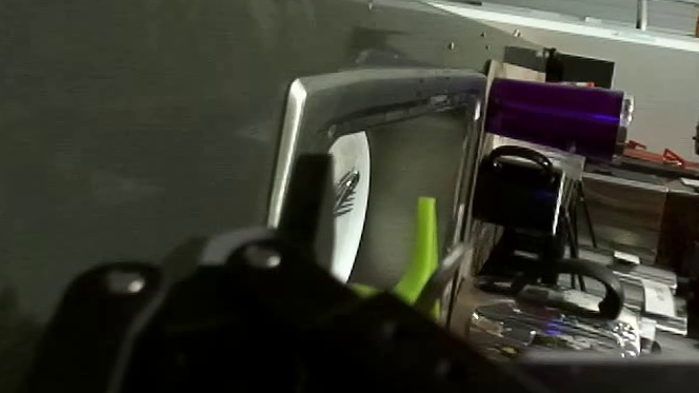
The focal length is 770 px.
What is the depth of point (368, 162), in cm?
81.6
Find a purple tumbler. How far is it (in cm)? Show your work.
Pixel: (572, 118)
Edge pixels: (555, 148), (562, 84)
Apparent span = √((562 − 555)² + (148 − 84)²) = 64 px
Real span ≈ 7.4 cm
Depth = focal length × real span / apparent span = 770 × 7.4 / 64 = 89.0 cm
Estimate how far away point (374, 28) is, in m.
0.432
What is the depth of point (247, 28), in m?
0.277
